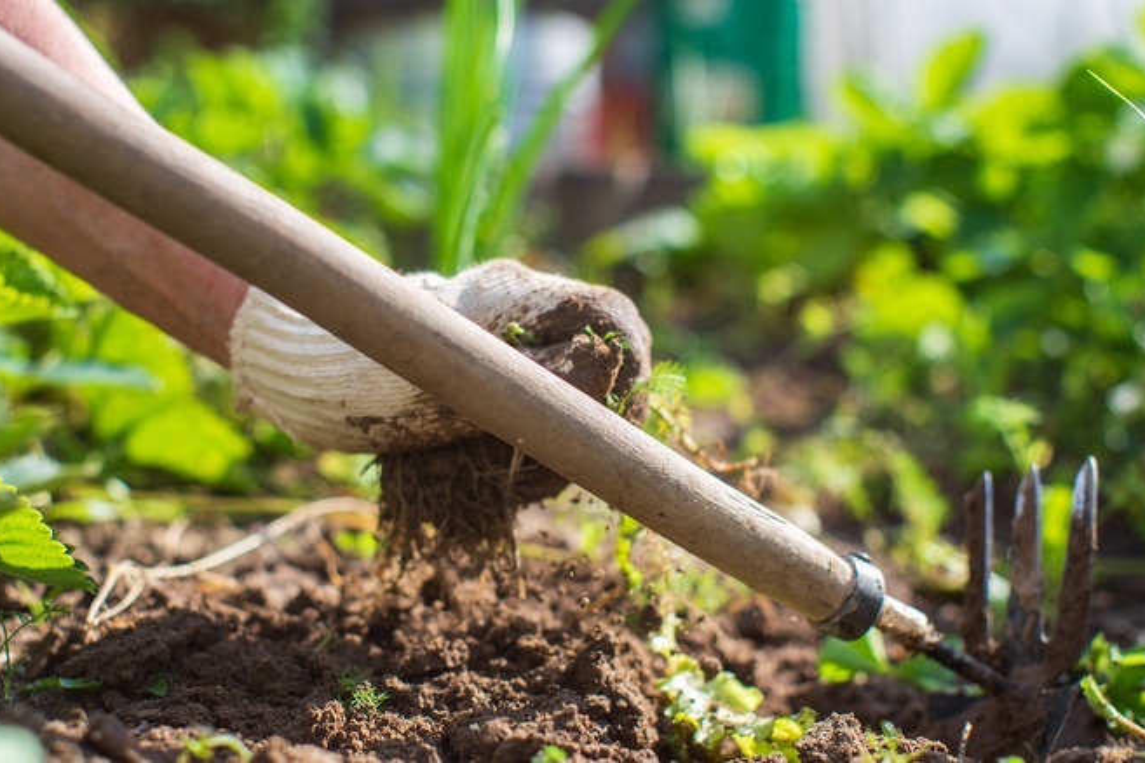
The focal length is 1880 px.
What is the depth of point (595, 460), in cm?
60.2
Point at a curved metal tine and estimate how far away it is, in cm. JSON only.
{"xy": [1076, 577], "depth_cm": 71.0}
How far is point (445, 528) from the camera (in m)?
0.681
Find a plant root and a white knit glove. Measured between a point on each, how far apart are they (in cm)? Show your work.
Plant root: at (488, 469), depth ≈ 66.8 cm
White knit glove: at (373, 392), depth ≈ 65.1 cm
Offset in the image plane ≈ 4.8 cm
Depth offset = 66.8 - 65.1 = 1.7 cm
Total distance = √(offset in the image plane² + depth offset²) = √(4.8² + 1.7²) = 5.1 cm
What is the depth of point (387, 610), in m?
0.715
